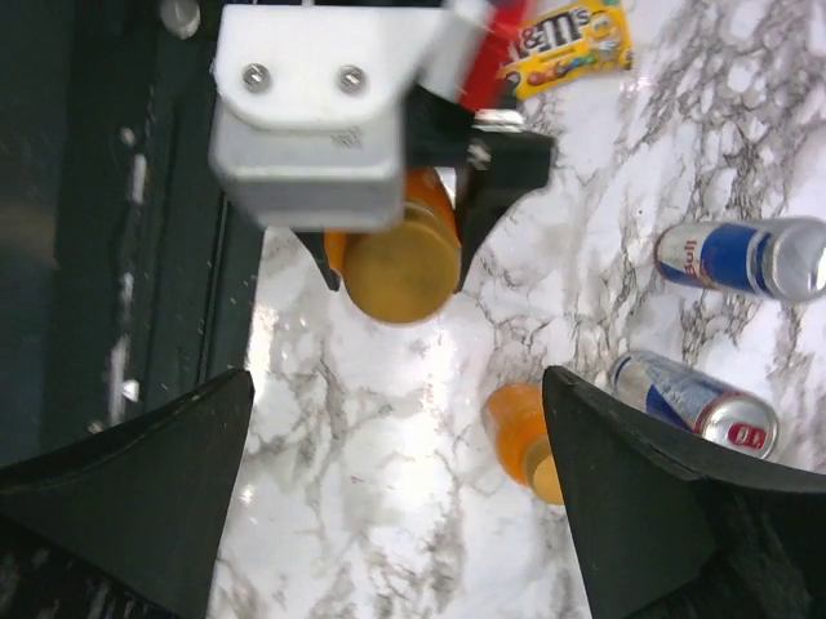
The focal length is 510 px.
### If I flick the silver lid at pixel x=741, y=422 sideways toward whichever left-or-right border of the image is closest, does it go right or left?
right

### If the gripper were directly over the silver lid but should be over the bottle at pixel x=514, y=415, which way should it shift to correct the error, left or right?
left

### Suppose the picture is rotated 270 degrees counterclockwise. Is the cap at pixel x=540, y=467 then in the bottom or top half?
bottom

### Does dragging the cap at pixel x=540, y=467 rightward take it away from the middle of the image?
yes

